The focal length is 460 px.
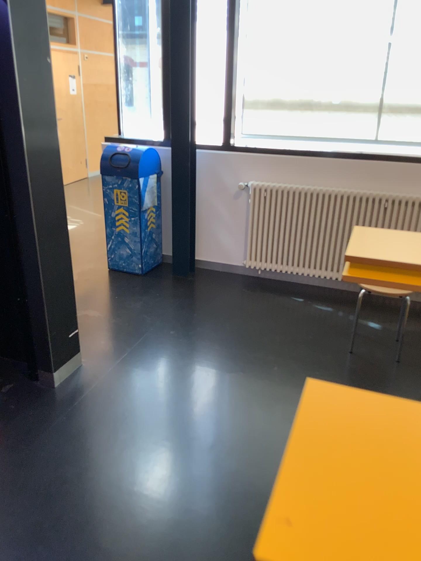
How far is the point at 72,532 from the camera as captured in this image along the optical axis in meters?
1.72

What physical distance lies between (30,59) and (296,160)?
223 centimetres

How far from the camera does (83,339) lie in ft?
9.99

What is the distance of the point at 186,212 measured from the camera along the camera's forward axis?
3848mm

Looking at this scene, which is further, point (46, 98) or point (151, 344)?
point (151, 344)

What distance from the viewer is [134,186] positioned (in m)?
3.90

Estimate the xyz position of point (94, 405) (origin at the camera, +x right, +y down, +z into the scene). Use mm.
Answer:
(-602, 684, 2418)

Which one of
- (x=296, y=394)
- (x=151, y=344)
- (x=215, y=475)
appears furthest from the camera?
(x=151, y=344)

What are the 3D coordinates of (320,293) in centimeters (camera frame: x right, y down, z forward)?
(90, 16, 379)

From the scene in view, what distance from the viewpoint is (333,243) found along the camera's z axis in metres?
3.76

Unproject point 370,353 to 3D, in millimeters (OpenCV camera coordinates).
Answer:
(1029, 502, 2965)

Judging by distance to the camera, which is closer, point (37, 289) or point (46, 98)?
point (46, 98)

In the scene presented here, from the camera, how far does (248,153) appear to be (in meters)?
3.82

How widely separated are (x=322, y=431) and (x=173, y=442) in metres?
1.38

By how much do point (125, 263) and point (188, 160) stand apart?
1.06 metres

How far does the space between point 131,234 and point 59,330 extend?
5.38 feet

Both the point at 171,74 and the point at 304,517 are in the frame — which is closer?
the point at 304,517

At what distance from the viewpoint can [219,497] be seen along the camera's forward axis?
6.19 feet

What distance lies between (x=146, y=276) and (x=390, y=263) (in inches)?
98.1

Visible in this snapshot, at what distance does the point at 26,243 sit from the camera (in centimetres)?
228

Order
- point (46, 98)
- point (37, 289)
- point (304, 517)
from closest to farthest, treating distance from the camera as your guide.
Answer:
point (304, 517)
point (46, 98)
point (37, 289)

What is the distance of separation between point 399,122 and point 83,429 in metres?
3.00

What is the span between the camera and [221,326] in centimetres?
326
